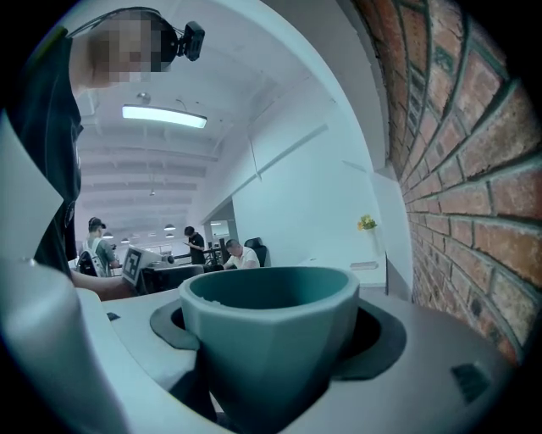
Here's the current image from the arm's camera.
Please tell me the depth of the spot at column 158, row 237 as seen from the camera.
About 4.094m.
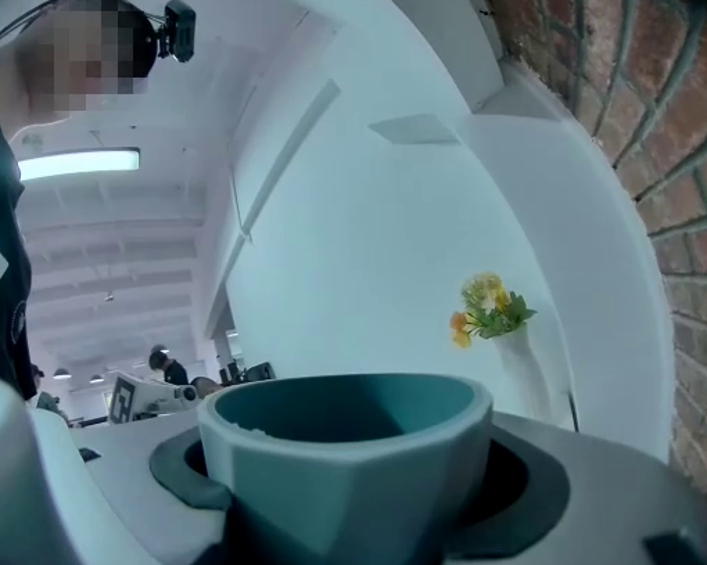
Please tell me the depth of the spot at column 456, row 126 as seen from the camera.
About 0.359m.
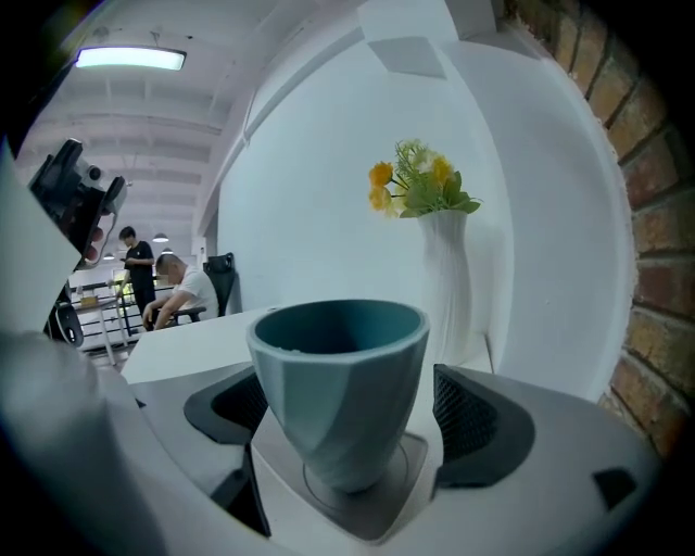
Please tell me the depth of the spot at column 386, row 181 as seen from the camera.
About 0.205m.
